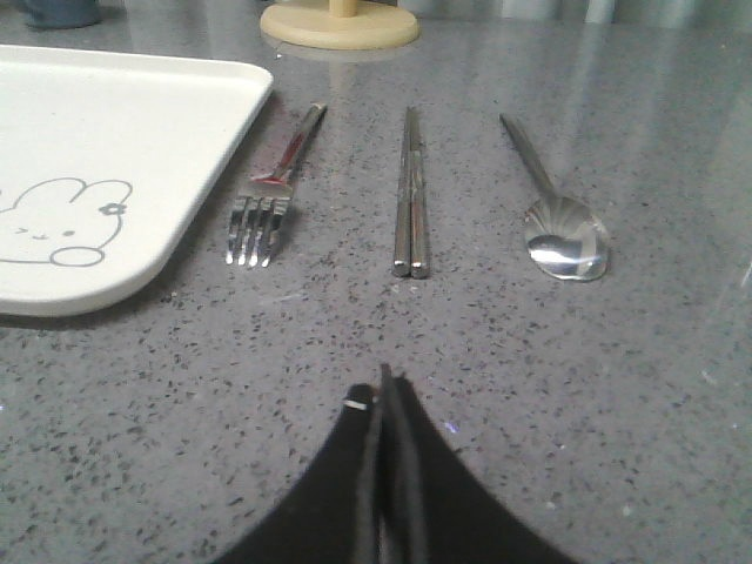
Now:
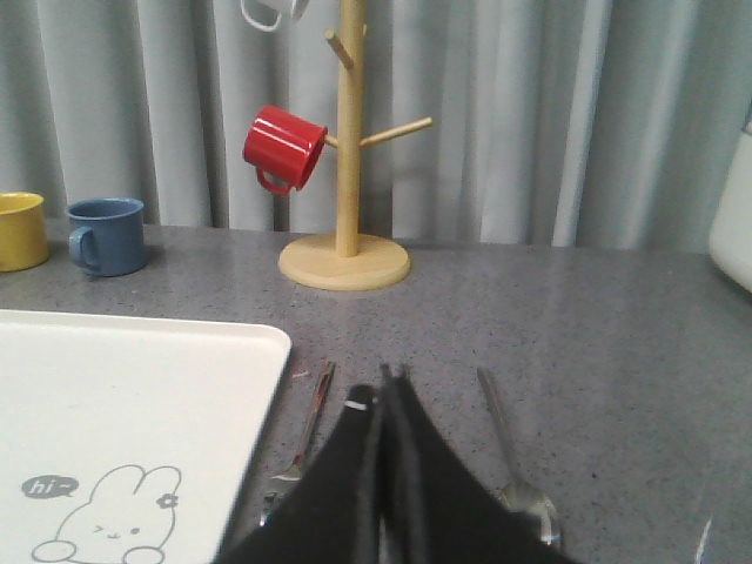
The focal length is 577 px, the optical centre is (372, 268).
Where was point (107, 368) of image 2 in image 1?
[46, 98]
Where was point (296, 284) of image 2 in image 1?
[282, 42]
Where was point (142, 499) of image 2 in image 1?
[81, 207]
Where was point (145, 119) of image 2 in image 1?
out of view
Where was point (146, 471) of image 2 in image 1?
[87, 184]
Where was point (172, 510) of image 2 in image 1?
[117, 217]
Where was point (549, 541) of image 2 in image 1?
[592, 254]
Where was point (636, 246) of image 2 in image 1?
[683, 25]
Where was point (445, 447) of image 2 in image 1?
on the gripper
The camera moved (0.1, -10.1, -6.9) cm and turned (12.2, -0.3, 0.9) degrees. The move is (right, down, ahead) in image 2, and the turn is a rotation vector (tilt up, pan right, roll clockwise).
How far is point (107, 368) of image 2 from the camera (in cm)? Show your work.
In image 1: (46, 98)
Lens distortion: small
Without the rotation = (46, 98) rotated by (-12.2, 0.3, -0.9) degrees = (60, 231)
Parallax in y = 231 - 368 = -137 px
Pixels from centre = 231 - 268 = -37 px
Depth = (focal length * move down - pixels from centre * move ahead) / parallax = (577 * (-10.1) - (-37) * (-6.9)) / (-137) = (-5827.7 - 255.3) / (-137) = -6083 / (-137) = 44.4 cm
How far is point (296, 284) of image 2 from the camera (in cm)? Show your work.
In image 1: (282, 42)
Lens distortion: small
Without the rotation = (282, 42) rotated by (-12.2, 0.3, -0.9) degrees = (288, 176)
Parallax in y = 176 - 284 = -108 px
Pixels from centre = 176 - 268 = -92 px
Depth = (focal length * move down - pixels from centre * move ahead) / parallax = (577 * (-10.1) - (-92) * (-6.9)) / (-108) = (-5827.7 - 634.8) / (-108) = -6462.5 / (-108) = 59.8 cm
